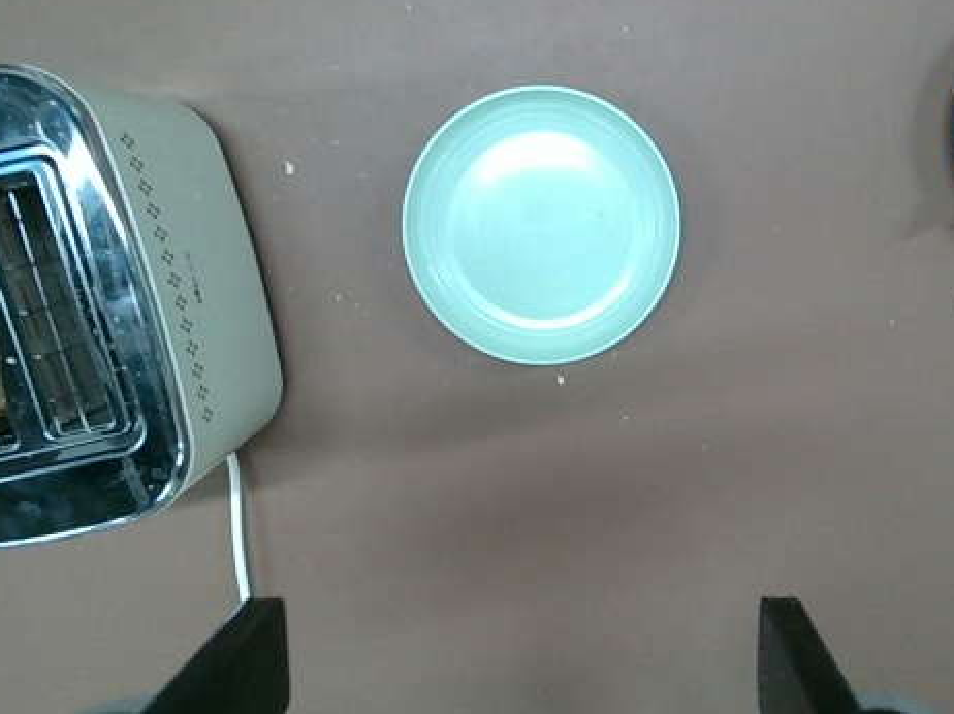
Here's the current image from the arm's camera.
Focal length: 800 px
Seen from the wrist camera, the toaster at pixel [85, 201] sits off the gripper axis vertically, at 10 centimeters up.
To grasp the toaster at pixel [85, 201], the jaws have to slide left.
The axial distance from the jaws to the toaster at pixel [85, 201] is 25 centimeters.
